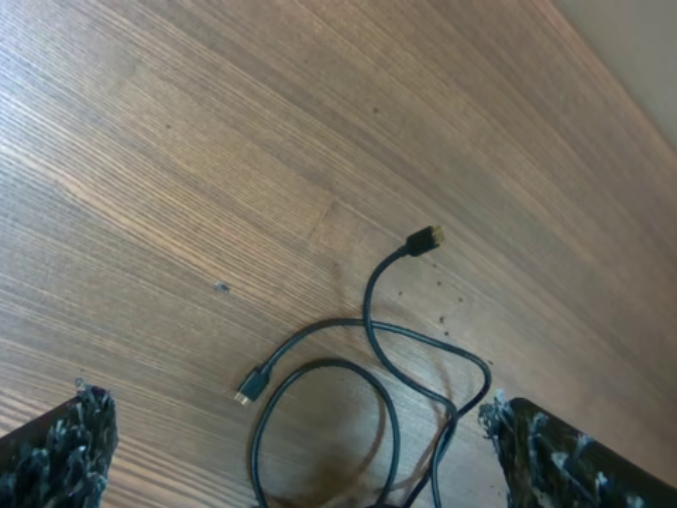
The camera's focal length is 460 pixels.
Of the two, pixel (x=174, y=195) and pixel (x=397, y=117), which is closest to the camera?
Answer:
Pixel (x=174, y=195).
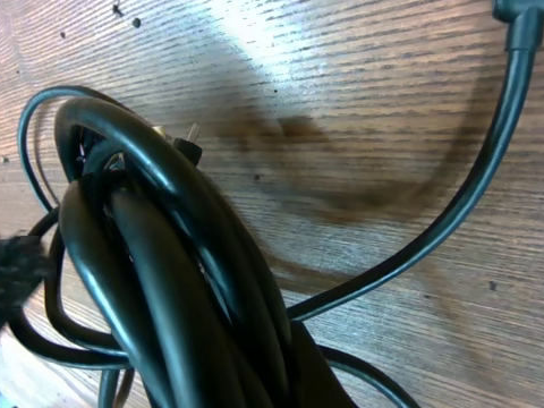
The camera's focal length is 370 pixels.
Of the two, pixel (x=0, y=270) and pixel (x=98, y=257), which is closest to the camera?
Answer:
Pixel (x=98, y=257).
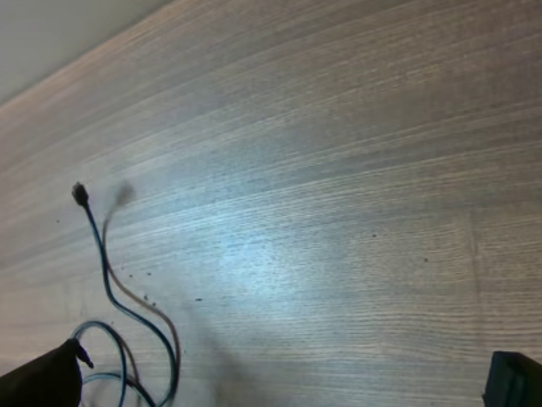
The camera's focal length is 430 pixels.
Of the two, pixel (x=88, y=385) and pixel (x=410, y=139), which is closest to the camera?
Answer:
Pixel (x=410, y=139).
